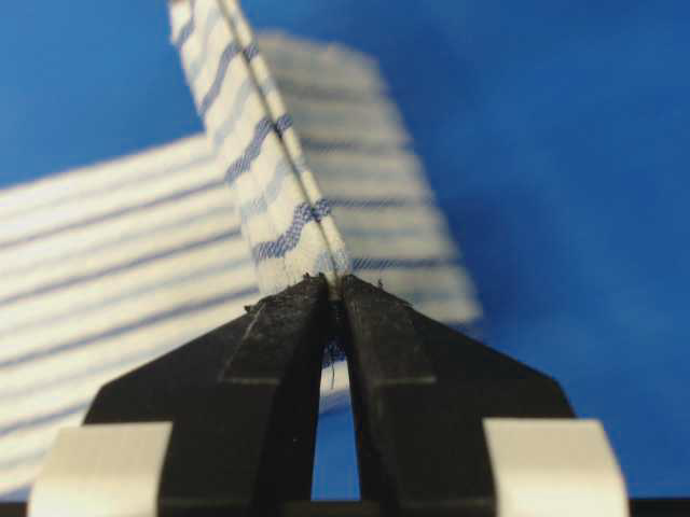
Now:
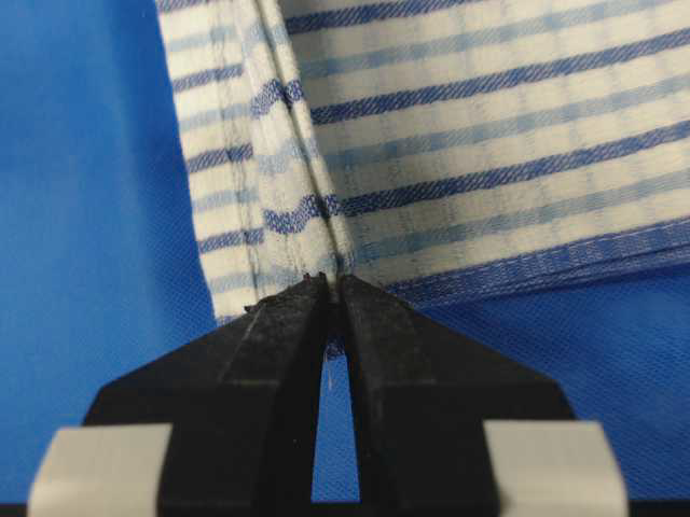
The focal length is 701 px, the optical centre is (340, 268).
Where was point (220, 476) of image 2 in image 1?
on the gripper
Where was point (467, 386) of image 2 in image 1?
on the gripper
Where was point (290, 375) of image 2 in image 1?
on the gripper
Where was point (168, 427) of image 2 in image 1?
on the gripper
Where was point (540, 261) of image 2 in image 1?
hidden
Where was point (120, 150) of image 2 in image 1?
out of view
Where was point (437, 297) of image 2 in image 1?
hidden
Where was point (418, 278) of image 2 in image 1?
hidden
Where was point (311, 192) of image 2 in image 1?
moved
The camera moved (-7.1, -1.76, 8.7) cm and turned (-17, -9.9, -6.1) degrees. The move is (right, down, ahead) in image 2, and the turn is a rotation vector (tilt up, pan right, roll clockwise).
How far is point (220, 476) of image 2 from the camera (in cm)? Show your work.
Match in image 1: it moves with the camera, so can't triangulate
Depth ≈ 7.7 cm
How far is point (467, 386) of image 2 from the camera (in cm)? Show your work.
Match in image 1: it moves with the camera, so can't triangulate
Depth ≈ 8.8 cm
